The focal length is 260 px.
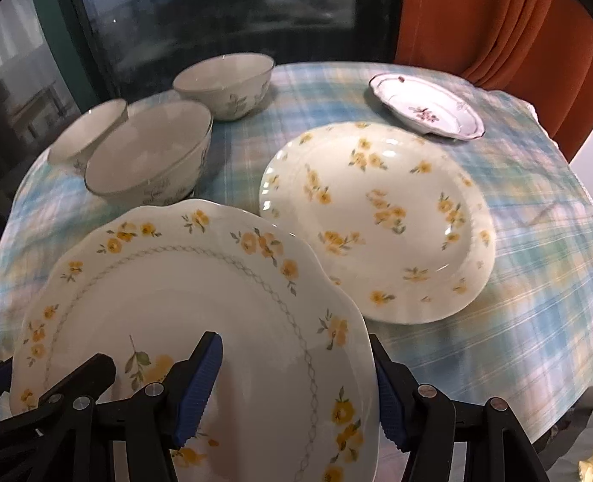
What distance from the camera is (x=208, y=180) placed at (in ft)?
0.818

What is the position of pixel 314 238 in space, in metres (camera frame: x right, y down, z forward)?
(0.013, -0.002, 0.186)

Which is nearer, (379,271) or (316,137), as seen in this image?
(379,271)

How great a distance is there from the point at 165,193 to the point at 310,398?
0.169 meters

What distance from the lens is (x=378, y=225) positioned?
21.4cm

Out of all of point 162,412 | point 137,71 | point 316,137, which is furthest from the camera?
point 137,71

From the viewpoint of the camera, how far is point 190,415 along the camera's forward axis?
6.3 centimetres

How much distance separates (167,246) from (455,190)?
0.785 feet

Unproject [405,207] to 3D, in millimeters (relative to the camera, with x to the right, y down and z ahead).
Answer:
(99, -33, 224)

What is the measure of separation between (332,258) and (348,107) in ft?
0.816

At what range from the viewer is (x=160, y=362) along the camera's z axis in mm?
112

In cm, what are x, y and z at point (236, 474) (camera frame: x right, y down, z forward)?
(-2.6, 10.3, 8.0)

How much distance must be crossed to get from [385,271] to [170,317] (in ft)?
0.479

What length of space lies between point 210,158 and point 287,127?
0.325 ft

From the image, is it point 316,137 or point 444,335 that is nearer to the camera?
point 444,335

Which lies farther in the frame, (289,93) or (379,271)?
(289,93)

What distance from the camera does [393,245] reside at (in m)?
0.203

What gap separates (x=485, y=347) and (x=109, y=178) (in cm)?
36.0

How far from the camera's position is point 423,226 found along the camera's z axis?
213 mm

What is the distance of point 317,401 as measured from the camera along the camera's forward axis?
90mm

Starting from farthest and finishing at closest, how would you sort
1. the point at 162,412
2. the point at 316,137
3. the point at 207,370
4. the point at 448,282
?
the point at 316,137 → the point at 448,282 → the point at 207,370 → the point at 162,412

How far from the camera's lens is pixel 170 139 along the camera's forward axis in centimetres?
22.5

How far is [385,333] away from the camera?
0.567 ft
